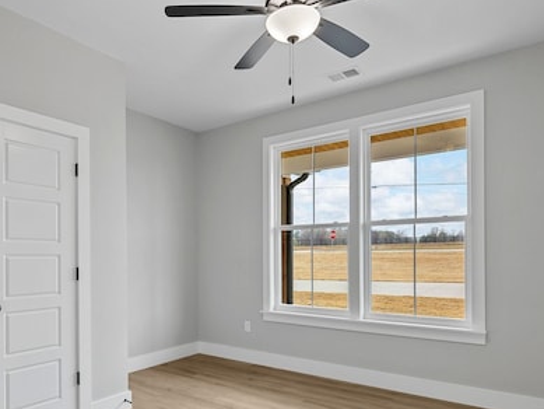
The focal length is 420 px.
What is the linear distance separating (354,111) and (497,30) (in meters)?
1.32

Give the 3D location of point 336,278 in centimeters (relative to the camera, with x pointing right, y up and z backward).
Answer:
(64, -77, -438)

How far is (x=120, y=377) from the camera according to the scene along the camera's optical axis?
3.13 m

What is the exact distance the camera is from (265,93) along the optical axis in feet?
14.1

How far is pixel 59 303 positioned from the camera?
2.76 metres

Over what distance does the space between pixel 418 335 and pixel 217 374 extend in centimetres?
200

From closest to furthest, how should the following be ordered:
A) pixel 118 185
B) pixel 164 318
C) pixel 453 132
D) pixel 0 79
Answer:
1. pixel 0 79
2. pixel 118 185
3. pixel 453 132
4. pixel 164 318

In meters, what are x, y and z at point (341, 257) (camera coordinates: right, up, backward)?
(0.69, -0.55, -4.37)

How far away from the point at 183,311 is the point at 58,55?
3148 millimetres

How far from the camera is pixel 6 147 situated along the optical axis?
2.57 m

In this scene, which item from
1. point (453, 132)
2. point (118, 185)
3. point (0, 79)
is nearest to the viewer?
point (0, 79)

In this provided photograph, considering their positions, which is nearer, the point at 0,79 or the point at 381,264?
the point at 0,79

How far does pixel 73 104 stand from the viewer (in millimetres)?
3053

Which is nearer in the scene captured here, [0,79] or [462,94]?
[0,79]

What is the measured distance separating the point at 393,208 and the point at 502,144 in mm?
973

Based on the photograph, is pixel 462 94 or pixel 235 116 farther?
pixel 235 116

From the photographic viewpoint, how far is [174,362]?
4.65 metres

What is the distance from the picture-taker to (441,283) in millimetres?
3848

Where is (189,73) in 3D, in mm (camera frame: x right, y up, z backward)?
(-734, 1116, -3752)

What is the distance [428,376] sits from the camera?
3705 millimetres

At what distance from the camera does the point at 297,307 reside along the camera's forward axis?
15.0 ft

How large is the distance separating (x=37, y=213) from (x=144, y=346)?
2315 mm

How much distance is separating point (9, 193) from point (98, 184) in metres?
0.69
